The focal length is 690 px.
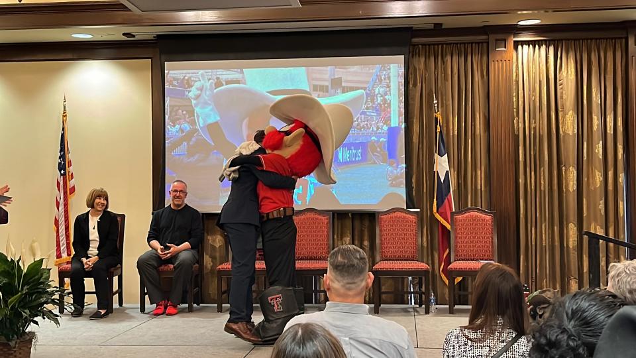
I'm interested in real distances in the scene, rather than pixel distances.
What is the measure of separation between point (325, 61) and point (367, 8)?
0.75 meters

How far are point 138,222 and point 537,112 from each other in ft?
14.2

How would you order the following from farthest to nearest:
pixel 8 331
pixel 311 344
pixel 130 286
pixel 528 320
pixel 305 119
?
pixel 130 286 > pixel 305 119 > pixel 8 331 > pixel 528 320 > pixel 311 344

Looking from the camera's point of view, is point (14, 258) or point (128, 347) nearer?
point (14, 258)

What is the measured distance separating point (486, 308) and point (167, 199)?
5.24 m

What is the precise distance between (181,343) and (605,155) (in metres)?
4.52

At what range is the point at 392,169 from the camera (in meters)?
6.97

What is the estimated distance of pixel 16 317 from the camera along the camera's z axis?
388cm

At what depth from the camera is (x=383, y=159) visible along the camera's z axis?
699 cm

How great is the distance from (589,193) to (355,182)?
7.65 feet

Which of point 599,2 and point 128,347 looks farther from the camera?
point 599,2

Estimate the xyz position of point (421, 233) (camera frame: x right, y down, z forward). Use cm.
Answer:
(104, 55, 701)

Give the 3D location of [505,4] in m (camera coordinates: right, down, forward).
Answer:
(1.73, -1.61, 6.40)

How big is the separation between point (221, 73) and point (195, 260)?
1990 millimetres

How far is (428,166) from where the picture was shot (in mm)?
7094

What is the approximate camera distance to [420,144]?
23.3 ft

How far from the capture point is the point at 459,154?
277 inches

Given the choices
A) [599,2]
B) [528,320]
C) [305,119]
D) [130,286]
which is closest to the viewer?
[528,320]

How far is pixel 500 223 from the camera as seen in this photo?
6.91 meters

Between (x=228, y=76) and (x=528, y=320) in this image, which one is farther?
(x=228, y=76)

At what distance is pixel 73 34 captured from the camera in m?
7.12

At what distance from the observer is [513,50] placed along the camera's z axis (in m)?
6.94

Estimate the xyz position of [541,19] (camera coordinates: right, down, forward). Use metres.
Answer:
(2.15, -1.53, 6.66)
